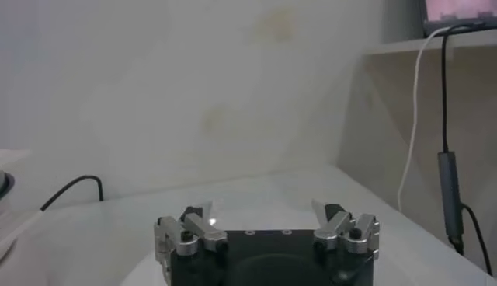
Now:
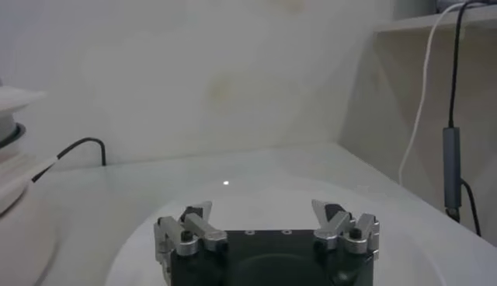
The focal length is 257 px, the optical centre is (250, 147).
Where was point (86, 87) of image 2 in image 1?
[82, 125]
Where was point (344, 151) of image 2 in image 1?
[341, 175]
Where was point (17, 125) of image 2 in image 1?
[6, 177]
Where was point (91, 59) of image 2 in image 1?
[86, 98]
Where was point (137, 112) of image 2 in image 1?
[133, 146]
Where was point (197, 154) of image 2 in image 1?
[194, 184]
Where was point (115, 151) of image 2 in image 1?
[112, 185]
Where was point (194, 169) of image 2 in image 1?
[190, 202]
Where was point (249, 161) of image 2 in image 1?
[246, 190]
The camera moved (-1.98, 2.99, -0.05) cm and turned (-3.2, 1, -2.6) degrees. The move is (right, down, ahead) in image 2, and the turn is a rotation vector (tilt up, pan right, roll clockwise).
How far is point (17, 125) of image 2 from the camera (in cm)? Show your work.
In image 1: (6, 177)
Lens distortion: small
Corrected for the turn = (6, 177) rotated by (3.2, -1, 2.6) degrees = (-3, 152)
Disparity in y = 152 - 125 = 27 px
Pixels from centre = 152 - 147 = 5 px
Depth = (focal length × move down - pixels from centre × move ahead) / disparity = (257 × 2.99 - 5 × (-0.05)) / 27 = (768.43 - (-0.25)) / 27 = 768.68 / 27 = 28.5 cm
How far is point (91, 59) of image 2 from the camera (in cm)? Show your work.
In image 1: (86, 98)
Lens distortion: small
Corrected for the turn = (86, 98) rotated by (3.2, -1, 2.6) degrees = (80, 75)
Disparity in y = 75 - 59 = 16 px
Pixels from centre = 75 - 147 = -72 px
Depth = (focal length × move down - pixels from centre × move ahead) / disparity = (257 × 2.99 - (-72) × (-0.05)) / 16 = (768.43 - 3.6) / 16 = 764.83 / 16 = 47.8 cm
